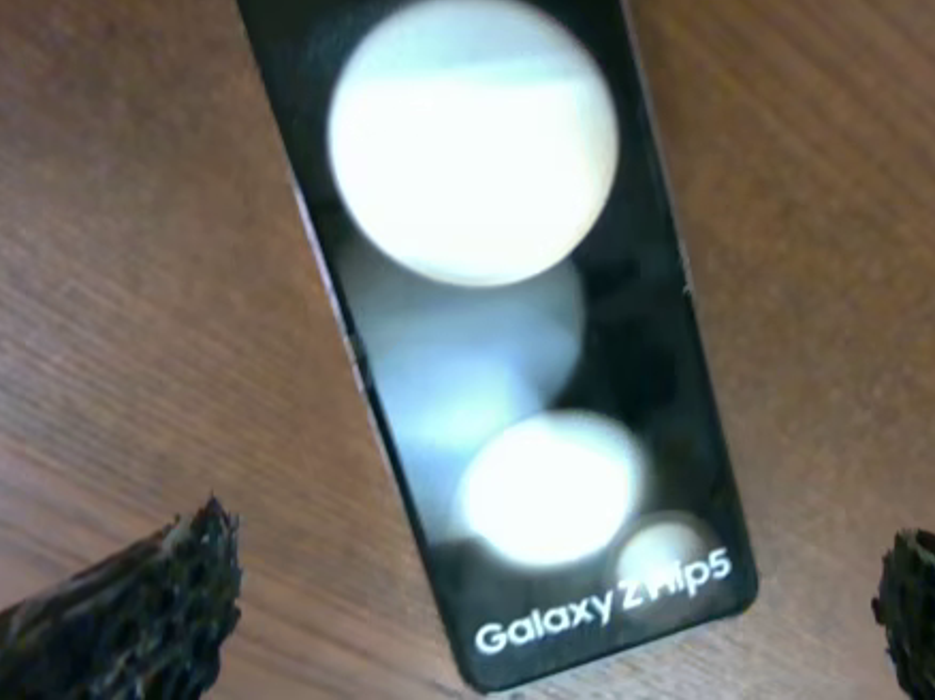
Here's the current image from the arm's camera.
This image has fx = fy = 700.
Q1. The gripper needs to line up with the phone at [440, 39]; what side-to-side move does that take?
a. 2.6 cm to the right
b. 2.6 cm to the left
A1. b

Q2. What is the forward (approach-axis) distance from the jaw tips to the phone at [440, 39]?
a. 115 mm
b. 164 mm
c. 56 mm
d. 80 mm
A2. d

